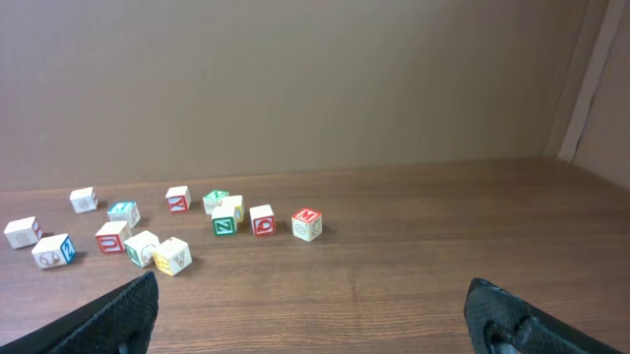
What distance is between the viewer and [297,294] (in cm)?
33.9

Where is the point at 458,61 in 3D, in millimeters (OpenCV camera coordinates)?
(258, -202, 561)

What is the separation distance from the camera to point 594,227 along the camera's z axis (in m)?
0.417

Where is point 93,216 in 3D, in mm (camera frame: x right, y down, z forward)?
(-353, 66, 510)

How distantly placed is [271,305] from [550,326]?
11.69 inches

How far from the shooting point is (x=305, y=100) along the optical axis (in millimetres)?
578

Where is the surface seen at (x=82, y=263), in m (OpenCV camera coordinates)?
(-0.295, 0.112, 0.405)

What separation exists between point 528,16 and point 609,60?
16.1 cm

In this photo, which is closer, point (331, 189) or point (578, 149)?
point (331, 189)

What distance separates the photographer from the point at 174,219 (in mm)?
490

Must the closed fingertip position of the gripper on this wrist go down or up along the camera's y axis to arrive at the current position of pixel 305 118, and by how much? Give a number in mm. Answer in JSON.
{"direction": "up", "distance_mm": 141}

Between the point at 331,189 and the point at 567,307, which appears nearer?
the point at 567,307

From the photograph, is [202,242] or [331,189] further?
[331,189]

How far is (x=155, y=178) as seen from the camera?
62.9 centimetres

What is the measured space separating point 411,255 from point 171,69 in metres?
0.484

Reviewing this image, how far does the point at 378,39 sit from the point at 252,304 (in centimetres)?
45.5

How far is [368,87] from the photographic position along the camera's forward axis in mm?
573

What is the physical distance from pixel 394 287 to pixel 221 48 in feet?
1.492

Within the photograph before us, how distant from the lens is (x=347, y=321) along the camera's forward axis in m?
0.305

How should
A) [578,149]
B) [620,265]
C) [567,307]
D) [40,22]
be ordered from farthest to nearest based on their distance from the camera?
1. [578,149]
2. [40,22]
3. [620,265]
4. [567,307]

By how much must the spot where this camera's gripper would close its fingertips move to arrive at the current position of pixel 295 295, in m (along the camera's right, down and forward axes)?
(-0.017, 0.092, 0.244)

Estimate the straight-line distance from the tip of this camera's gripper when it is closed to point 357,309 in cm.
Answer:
24.7

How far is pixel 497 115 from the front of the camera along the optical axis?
604mm

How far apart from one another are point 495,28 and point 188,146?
0.585 metres

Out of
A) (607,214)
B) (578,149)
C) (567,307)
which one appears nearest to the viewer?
(567,307)

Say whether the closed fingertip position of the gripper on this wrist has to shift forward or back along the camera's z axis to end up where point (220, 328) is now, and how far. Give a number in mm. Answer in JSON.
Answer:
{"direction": "forward", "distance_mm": 210}

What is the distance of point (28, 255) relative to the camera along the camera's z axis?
42.7 cm
